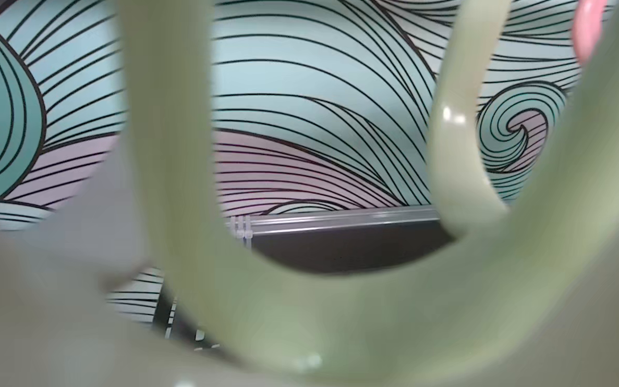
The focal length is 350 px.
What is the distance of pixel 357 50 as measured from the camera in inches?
13.20

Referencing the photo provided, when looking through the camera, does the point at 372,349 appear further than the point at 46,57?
No

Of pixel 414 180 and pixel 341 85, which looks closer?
pixel 341 85

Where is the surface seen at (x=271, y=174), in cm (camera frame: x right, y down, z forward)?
(-3.7, -1.9, 38.1)

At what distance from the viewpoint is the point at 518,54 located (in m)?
0.359

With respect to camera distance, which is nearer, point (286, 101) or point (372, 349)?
point (372, 349)

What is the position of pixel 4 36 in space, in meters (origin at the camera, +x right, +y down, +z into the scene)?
(-0.225, -0.112, 0.293)

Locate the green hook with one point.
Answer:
(466,115)

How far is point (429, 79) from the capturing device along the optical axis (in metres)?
0.360

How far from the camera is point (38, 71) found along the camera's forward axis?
30.7 centimetres

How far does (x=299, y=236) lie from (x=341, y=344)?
0.222 meters

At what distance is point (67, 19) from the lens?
293mm

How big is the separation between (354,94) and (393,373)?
273mm

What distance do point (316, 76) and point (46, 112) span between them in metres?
0.227

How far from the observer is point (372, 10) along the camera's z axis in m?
0.320

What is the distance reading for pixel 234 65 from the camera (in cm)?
32.5

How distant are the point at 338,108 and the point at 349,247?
14.3cm

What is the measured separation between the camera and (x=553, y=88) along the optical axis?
385 millimetres
